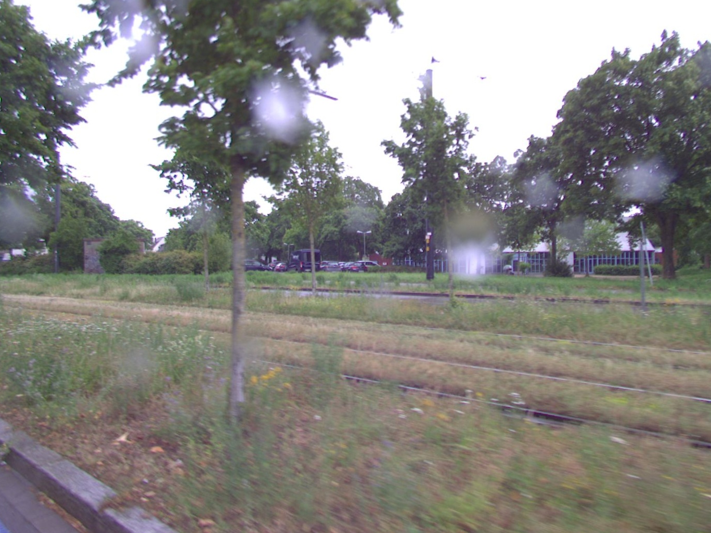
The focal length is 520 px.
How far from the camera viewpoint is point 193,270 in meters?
41.6

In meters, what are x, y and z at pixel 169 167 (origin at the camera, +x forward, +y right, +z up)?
(20.75, -7.32, 3.80)

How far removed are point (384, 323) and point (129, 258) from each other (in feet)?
124

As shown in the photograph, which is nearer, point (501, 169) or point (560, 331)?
point (560, 331)

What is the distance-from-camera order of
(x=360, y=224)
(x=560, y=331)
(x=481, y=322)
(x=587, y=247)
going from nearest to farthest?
(x=560, y=331), (x=481, y=322), (x=360, y=224), (x=587, y=247)

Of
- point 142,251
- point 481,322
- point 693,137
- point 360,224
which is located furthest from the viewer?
point 360,224

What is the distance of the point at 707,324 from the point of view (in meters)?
10.4

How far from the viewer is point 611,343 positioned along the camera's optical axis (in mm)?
8760

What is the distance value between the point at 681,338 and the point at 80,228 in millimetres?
50765

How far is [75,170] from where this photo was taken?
9849 mm

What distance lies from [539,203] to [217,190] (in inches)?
867

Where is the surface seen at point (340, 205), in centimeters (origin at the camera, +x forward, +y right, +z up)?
(1797, -49, 205)

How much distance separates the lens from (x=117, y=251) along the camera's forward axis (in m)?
44.8

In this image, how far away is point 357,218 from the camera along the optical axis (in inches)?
2557

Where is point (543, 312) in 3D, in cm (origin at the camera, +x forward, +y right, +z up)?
(1067, 394, -94)

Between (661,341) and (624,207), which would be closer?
(661,341)

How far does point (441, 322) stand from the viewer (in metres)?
11.8

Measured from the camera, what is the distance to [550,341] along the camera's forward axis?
9.24 meters

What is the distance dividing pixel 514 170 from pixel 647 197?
11.3 m

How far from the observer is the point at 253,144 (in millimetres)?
3928

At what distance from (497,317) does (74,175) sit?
28.5ft

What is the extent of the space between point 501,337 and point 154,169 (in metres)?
16.0

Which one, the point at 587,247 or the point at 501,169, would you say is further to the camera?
the point at 587,247
